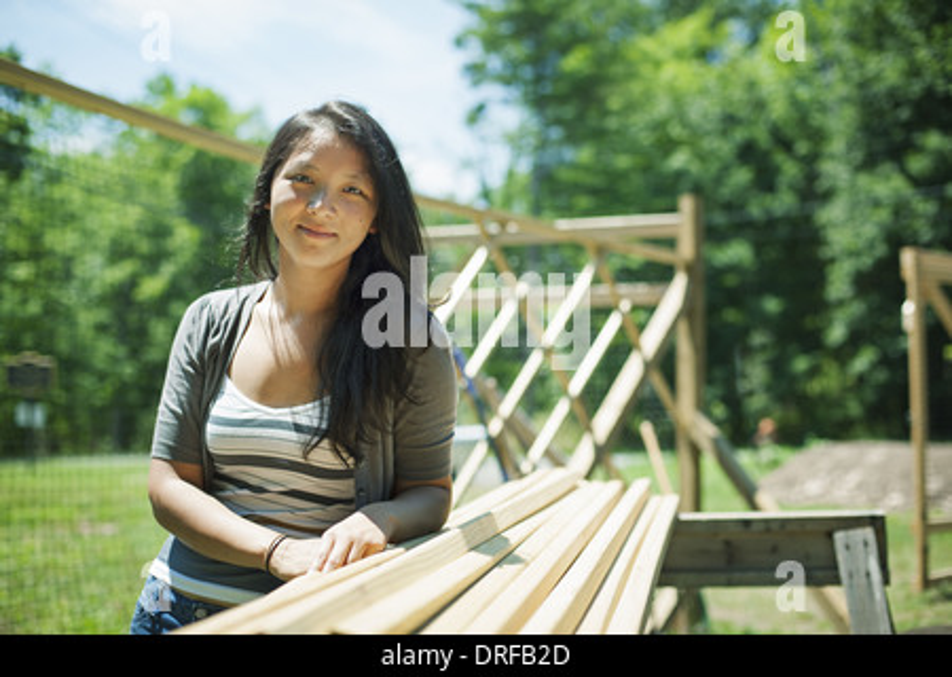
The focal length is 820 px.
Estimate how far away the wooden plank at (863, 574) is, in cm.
246.9
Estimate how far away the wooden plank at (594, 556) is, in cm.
135.7
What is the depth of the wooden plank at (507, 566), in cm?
122.0
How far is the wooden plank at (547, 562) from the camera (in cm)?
127.0
